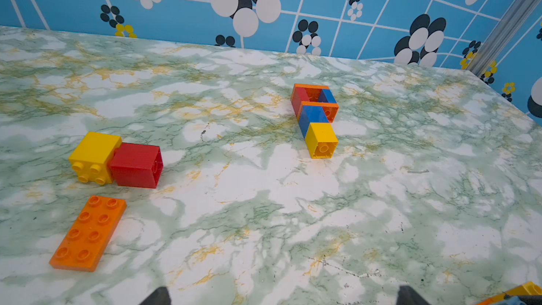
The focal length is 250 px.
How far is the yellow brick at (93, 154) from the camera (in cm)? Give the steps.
Actual size ≈ 5.0 cm
Opposite edges: (87, 181), (99, 133)
Size in the image = √((99 − 87)² + (181 − 133)²) = 49 px
Distance from the camera = focal length × actual size ÷ size in the image = 250 × 5.0 ÷ 49 = 25.5 cm
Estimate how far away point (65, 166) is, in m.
0.272
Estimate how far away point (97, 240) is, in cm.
21.8
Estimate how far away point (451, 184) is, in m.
0.387
